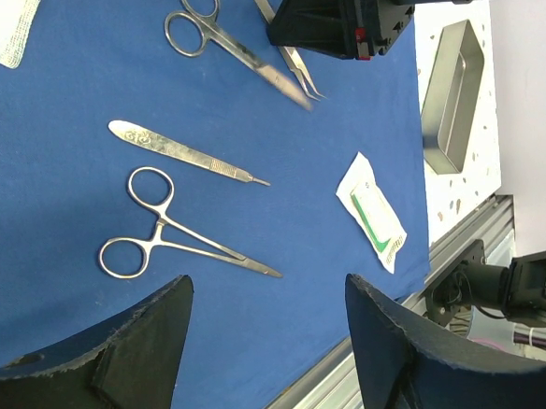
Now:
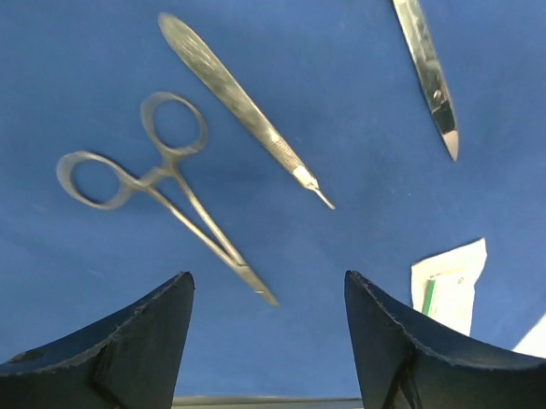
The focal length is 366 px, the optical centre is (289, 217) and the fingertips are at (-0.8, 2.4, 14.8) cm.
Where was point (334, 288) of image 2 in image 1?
[305, 239]
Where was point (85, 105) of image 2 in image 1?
[92, 208]
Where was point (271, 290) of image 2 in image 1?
[271, 267]
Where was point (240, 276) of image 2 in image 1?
[247, 268]
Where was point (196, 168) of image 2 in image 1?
[178, 209]
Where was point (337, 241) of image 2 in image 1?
[285, 205]
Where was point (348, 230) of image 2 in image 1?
[286, 193]
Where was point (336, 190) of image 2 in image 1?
[264, 172]
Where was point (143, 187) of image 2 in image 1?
[155, 242]
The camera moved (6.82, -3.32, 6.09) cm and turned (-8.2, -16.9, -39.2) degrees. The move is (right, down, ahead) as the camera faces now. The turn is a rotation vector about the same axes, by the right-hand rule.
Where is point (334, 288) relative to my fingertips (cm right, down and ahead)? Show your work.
Match in image 1: (305, 239)
Lens distortion: small
Corrected for the turn = (305, 239) rotated by (8.2, 16.9, 39.2) degrees = (408, 233)
Disparity in x = 408 - 334 = 74 px
Pixels from centre = 408 - 289 = 119 px
Depth = (focal length × move right - pixels from centre × move ahead) / disparity = (366 × 6.82 - 119 × 6.09) / 74 = (2496.12 - 724.71) / 74 = 1771.41 / 74 = 23.9 cm
Right of the camera = (x - centre x) × depth / focal length = (334 - 289) × 23.9 / 366 = 2.9 cm
Down from the camera = (y - centre y) × depth / focal length = (288 - 217) × 23.9 / 366 = 4.6 cm
Offset = (right, down, depth) - fingertips = (2.9, 4.6, 23.9) - (-0.8, 2.4, 14.8) = (3.7, 2.2, 9.1) cm
Is that point where the fingertips would close? no
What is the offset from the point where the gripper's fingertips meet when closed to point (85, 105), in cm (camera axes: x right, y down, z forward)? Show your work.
Match in image 1: (92, 208)
Lens distortion: small
Corrected for the turn = (92, 208) rotated by (8.2, 16.9, 39.2) degrees = (266, 80)
Disparity in x = 266 - 85 = 181 px
Pixels from centre = 266 - 289 = -23 px
Depth = (focal length × move right - pixels from centre × move ahead) / disparity = (366 × 6.82 - (-23) × 6.09) / 181 = (2496.12 - (-140.07)) / 181 = 2636.19 / 181 = 14.6 cm
Right of the camera = (x - centre x) × depth / focal length = (85 - 289) × 14.6 / 366 = -8.1 cm
Down from the camera = (y - centre y) × depth / focal length = (105 - 217) × 14.6 / 366 = -4.5 cm
Offset = (right, down, depth) - fingertips = (-8.1, -4.5, 14.6) - (-0.8, 2.4, 14.8) = (-7.3, -6.9, -0.2) cm
Is that point where the fingertips would close? no
